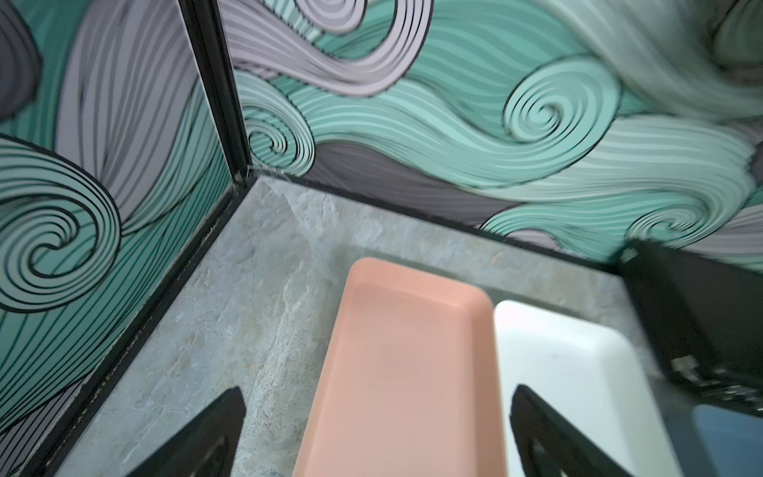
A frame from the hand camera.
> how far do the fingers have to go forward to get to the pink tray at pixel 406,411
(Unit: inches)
The fingertips would draw even with the pink tray at pixel 406,411 after a forward move of 5in.
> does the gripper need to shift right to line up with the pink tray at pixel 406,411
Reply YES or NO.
YES
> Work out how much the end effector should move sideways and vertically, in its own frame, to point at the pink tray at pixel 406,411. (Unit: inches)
Aligning the claw with the pink tray at pixel 406,411 in the gripper's own frame takes 1in to the right and 8in down.
